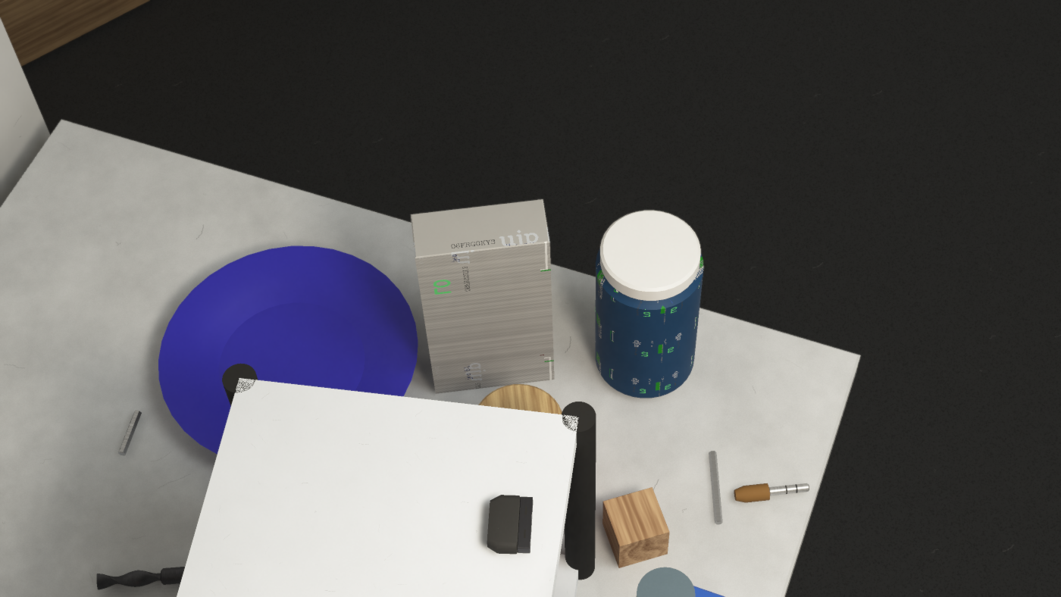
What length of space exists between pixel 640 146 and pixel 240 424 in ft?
4.328

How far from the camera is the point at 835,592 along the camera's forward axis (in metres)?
1.873

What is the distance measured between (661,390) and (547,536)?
0.307 meters

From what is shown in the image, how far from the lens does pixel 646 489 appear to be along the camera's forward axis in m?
1.166

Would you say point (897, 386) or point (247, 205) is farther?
point (897, 386)

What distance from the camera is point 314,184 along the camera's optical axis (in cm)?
222.5

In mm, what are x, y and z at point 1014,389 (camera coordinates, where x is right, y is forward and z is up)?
(595, 2014, -112)

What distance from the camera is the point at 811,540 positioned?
6.266ft

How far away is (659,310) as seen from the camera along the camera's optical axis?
1.144 metres

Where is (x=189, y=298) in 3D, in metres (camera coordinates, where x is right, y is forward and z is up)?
(-0.268, 1.288, 0.000)

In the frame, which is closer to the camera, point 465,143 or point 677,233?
point 677,233

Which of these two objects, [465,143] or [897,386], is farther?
[465,143]

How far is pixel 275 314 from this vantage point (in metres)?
1.299

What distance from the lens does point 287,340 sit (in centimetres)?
128.5

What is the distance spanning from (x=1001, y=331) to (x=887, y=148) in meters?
0.317

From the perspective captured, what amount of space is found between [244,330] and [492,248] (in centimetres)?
27.6

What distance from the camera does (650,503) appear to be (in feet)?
3.806
